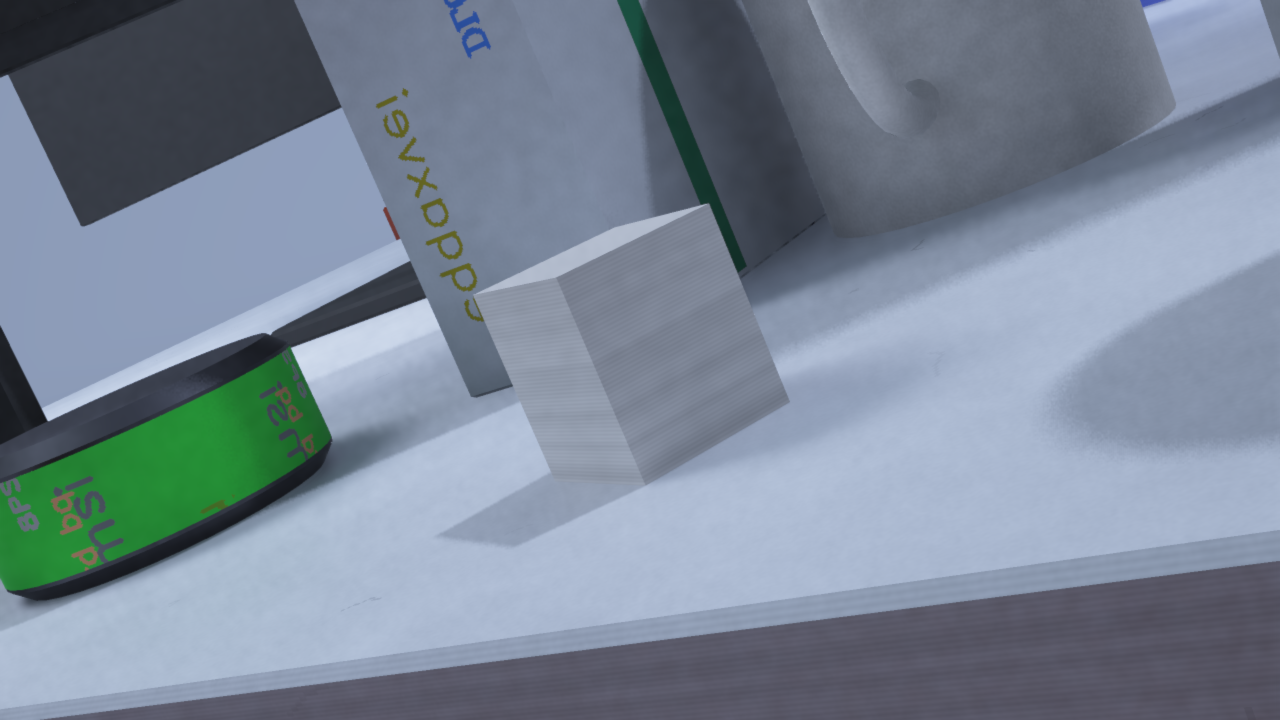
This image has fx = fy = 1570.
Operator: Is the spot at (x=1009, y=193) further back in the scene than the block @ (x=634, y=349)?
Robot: Yes
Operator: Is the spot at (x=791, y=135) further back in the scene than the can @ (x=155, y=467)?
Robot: Yes
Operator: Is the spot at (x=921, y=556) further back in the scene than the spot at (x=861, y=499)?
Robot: No
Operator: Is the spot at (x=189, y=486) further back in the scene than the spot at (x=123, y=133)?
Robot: No
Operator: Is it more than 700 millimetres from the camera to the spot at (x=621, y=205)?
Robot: No
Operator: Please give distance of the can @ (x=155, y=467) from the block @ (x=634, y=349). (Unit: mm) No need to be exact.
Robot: About 152 millimetres
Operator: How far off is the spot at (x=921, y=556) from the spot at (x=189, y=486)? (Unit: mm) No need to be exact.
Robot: About 226 millimetres
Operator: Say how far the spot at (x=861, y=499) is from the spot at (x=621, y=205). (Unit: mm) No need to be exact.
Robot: About 182 millimetres
